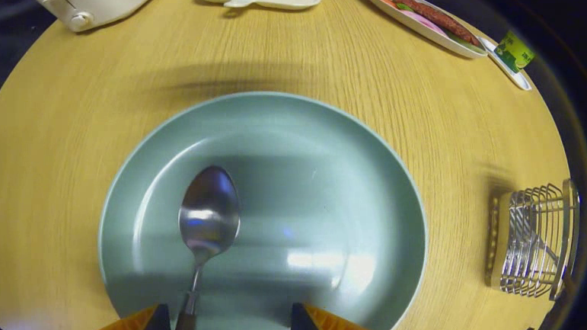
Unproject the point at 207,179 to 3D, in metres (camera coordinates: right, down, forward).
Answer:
(-0.055, 0.010, 0.153)

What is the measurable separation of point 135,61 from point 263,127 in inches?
6.86

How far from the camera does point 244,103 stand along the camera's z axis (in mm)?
163

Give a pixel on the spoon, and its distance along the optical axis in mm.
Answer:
(203, 235), 140 mm

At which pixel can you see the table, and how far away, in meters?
(59, 158), 0.163 meters

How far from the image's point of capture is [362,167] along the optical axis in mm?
169

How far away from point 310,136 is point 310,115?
0.65 inches

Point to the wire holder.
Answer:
(535, 238)

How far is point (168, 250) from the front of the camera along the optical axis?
0.455 feet

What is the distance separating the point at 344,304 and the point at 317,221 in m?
0.07

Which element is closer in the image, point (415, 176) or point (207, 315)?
point (207, 315)

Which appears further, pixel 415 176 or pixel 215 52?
pixel 215 52

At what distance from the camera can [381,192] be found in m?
0.16

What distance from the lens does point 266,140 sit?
0.566 ft

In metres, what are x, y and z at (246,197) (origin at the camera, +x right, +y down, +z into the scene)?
(-0.031, 0.024, 0.159)

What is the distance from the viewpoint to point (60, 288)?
0.12 meters

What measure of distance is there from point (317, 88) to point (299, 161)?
3.17 inches

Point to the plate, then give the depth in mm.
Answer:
(348,181), 168 mm

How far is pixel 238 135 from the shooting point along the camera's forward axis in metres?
0.17

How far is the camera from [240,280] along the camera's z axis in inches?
5.50
